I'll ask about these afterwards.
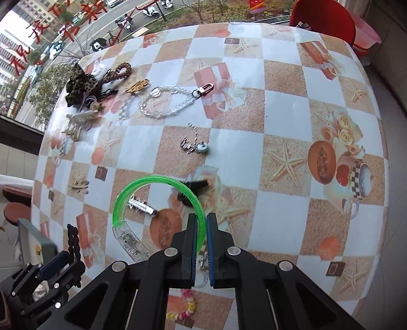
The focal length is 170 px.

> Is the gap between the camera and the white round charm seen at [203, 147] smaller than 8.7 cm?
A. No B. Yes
A
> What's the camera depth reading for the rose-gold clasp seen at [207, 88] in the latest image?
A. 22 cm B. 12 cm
A
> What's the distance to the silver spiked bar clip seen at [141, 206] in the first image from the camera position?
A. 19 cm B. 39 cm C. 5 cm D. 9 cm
A
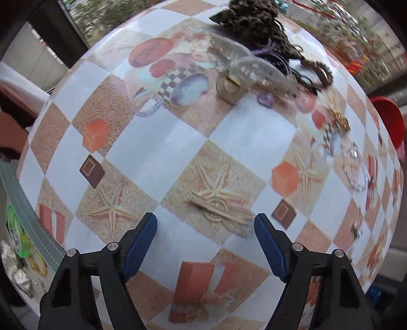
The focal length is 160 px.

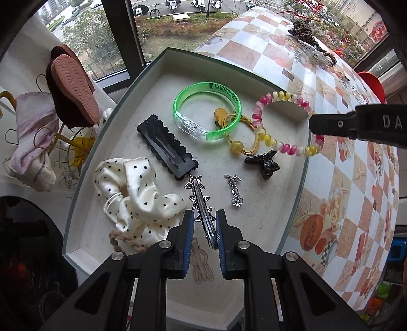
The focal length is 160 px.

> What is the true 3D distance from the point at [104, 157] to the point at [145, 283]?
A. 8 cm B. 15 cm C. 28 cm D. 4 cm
B
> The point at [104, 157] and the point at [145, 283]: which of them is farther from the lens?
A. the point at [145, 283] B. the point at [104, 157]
B
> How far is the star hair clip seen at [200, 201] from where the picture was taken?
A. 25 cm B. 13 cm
B
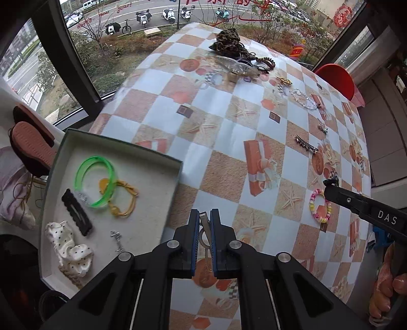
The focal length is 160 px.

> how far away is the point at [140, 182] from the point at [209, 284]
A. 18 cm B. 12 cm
A
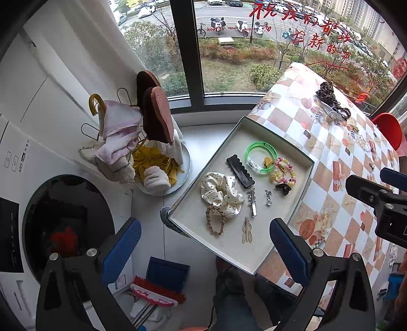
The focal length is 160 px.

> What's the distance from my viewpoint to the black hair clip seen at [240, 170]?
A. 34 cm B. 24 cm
A
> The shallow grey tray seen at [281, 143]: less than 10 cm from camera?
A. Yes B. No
B
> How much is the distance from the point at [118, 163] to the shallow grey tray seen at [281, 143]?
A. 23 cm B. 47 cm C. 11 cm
B
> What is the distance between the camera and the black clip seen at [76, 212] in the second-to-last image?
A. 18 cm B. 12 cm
A
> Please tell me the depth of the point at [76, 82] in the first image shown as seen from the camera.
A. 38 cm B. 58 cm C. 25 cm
C
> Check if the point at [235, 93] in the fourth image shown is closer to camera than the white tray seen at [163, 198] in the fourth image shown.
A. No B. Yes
A
